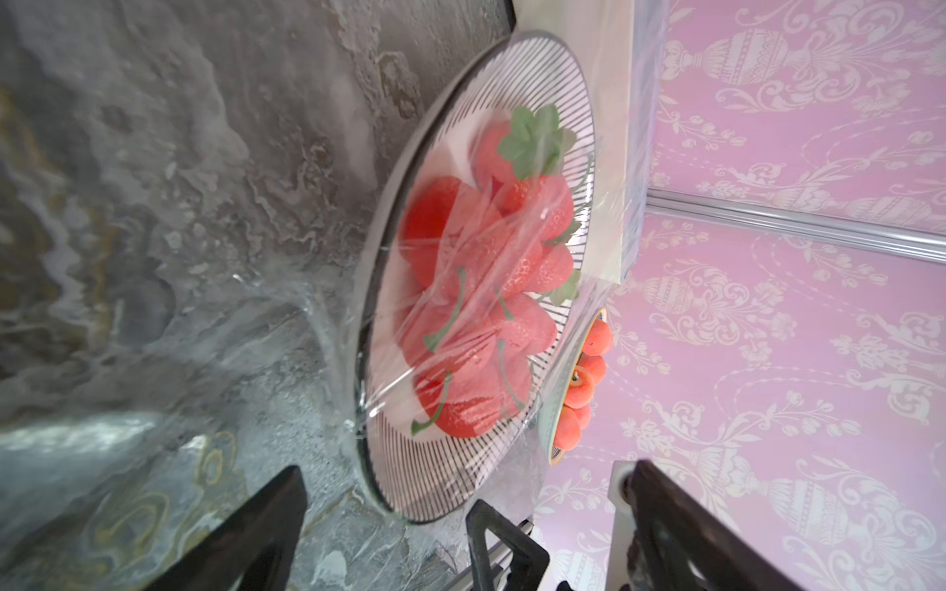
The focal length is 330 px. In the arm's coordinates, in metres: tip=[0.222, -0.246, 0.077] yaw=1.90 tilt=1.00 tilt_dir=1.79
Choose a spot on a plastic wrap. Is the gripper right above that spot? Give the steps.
Plastic wrap: pixel (482, 287)
Where the gripper would land: (326, 381)
Offset right in the image ≈ 0.047 m
Offset up in the image ≈ 0.028 m
Image right, in the arm's axes = (cos(yaw), sin(yaw)) = (cos(1.90), sin(1.90)) = (-0.323, 0.946)
Image up, in the arm's axes = (-sin(yaw), cos(yaw)) = (-0.946, -0.323)
Move = offset right × image right + offset up × image up = 0.047 × (-0.323, 0.946) + 0.028 × (-0.946, -0.323) = (-0.042, 0.035) m
Target = tip + move = (0.222, -0.246) + (-0.042, 0.035) = (0.180, -0.211) m
Length of the move = √((-0.042)² + 0.035²) = 0.055 m
Lined up (within 0.02 m)? 0.055 ≥ 0.02, so no
